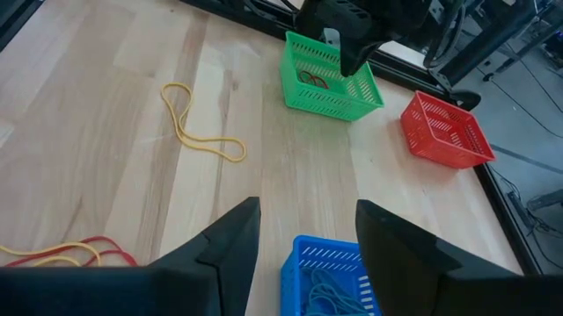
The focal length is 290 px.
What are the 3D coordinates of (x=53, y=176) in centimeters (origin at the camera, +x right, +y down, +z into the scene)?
(-19.7, 1.6, 24.2)

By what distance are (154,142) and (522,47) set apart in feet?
14.311

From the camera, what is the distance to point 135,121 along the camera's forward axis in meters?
0.302

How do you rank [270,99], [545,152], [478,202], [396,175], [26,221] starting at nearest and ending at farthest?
[26,221] → [270,99] → [396,175] → [478,202] → [545,152]

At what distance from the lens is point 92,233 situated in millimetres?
232

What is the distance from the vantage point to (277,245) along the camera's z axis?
29.6 cm

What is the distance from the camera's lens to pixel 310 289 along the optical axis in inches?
11.10

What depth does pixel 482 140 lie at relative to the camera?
1.680ft

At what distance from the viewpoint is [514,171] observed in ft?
8.673

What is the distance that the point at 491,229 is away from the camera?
47.2 centimetres

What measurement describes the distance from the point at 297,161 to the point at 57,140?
254mm

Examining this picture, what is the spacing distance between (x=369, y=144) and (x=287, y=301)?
28.9 cm

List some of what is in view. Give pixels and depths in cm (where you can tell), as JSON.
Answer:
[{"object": "blue basket", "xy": [330, 276], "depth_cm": 29.6}, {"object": "yellow band", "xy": [182, 132]}]

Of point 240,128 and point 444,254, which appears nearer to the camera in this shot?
point 444,254

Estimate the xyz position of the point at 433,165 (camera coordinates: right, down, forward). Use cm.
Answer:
(26.6, 1.2, 50.1)

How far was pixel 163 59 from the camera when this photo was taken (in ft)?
1.200

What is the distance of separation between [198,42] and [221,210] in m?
0.260
